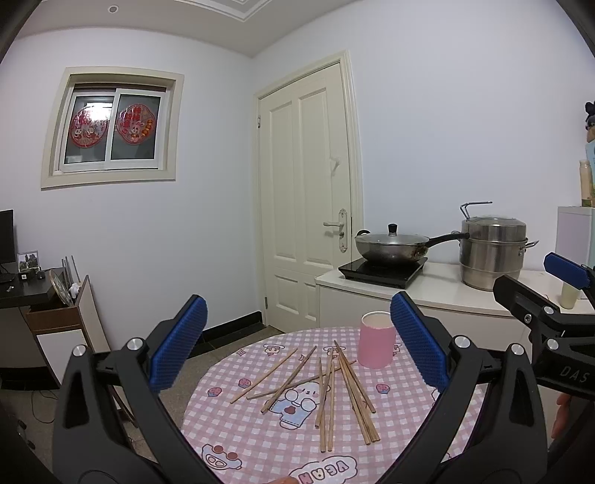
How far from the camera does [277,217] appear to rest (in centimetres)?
174.3

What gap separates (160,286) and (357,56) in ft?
6.64

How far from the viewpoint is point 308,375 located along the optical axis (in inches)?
16.43

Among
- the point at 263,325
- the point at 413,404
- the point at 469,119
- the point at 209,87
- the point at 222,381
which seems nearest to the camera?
the point at 413,404

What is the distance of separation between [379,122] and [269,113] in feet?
3.17

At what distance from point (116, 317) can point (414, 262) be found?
177.1 cm

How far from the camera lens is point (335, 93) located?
1277mm

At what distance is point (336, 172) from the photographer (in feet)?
4.41

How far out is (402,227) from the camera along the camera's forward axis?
110.3 cm

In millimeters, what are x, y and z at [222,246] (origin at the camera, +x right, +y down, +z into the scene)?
(-602, 130, 1737)

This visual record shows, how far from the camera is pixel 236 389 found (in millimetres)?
364

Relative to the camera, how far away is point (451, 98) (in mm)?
818

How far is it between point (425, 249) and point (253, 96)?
186.7 cm

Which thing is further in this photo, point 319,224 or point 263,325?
point 263,325

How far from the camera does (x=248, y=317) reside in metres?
1.91

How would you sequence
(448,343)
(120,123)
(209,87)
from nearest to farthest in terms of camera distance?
(448,343) → (120,123) → (209,87)

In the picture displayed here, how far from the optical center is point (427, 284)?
2.383ft

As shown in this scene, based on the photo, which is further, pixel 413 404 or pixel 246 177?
pixel 246 177

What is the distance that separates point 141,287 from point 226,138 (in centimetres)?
130.3

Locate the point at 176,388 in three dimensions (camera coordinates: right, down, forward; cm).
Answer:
(-76.6, 98.5, 102.4)

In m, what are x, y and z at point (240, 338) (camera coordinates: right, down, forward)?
(-0.495, 0.905, 1.714)

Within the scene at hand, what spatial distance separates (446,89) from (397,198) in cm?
65.8

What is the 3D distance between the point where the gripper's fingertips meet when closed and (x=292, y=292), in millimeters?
1641

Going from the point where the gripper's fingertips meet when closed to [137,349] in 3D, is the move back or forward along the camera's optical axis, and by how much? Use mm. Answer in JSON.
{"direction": "back", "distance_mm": 70}

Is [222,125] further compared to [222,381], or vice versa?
[222,125]

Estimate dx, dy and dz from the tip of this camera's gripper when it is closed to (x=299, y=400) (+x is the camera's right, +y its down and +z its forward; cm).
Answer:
(0.1, 28.2, 21.3)

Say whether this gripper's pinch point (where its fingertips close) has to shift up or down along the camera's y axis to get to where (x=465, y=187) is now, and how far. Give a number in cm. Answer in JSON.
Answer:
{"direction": "up", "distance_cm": 22.9}
